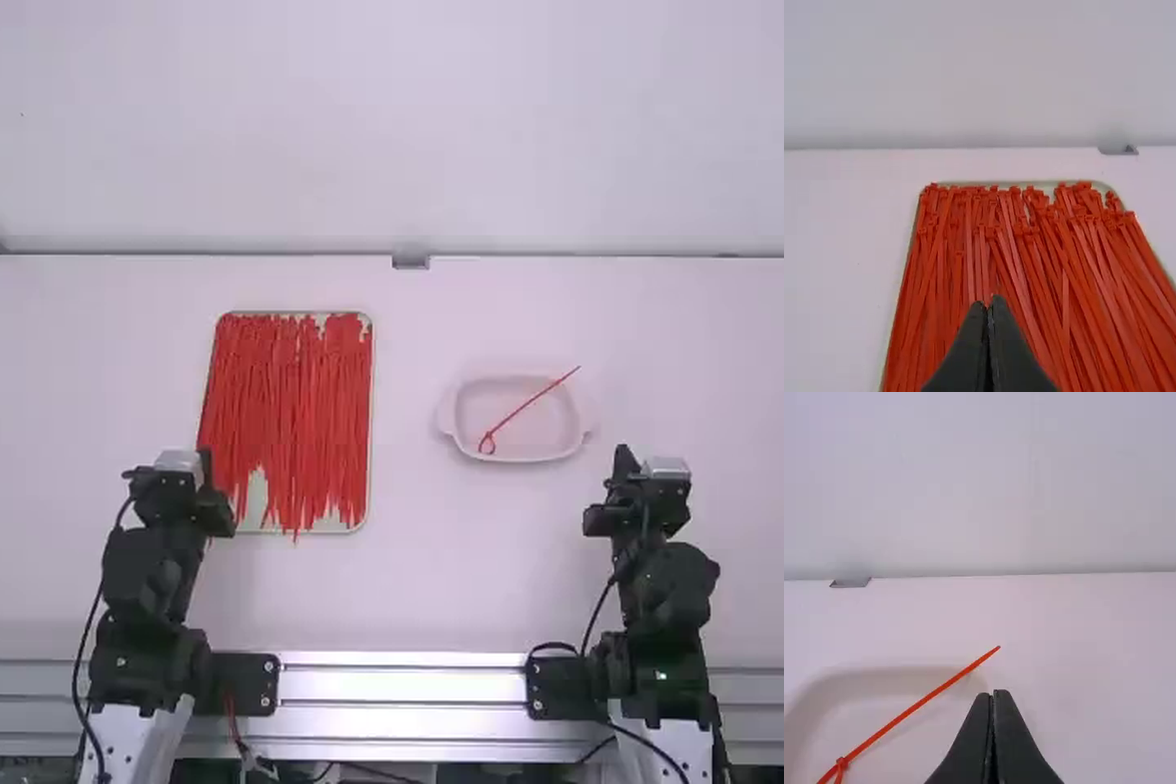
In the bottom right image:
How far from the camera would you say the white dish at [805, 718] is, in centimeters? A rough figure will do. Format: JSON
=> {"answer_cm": 30}
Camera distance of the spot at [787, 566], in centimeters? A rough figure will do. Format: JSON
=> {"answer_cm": 60}
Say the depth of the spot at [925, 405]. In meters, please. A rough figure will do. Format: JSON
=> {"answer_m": 0.47}
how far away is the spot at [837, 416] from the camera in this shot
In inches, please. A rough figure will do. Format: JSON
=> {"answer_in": 19}
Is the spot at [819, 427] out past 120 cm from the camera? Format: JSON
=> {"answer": false}
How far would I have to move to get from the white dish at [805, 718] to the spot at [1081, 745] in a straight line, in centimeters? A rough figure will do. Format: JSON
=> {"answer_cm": 26}
